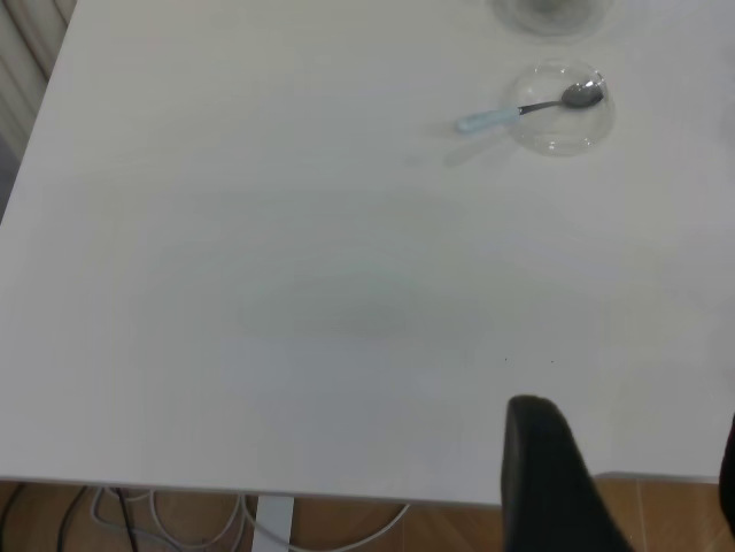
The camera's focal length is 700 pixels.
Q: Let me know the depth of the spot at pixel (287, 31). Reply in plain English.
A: The spot at pixel (287, 31) sits about 61.3 centimetres away.
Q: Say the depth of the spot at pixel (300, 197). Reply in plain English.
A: Somewhere near 54.1 centimetres.
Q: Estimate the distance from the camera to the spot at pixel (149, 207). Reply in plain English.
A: 53.9 centimetres or so.
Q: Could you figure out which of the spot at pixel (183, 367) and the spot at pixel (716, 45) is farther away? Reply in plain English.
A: Looks like the spot at pixel (716, 45).
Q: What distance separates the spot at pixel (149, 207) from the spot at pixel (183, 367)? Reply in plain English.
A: roughly 13.4 centimetres
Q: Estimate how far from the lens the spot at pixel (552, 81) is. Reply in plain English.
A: The spot at pixel (552, 81) sits about 58.4 centimetres away.
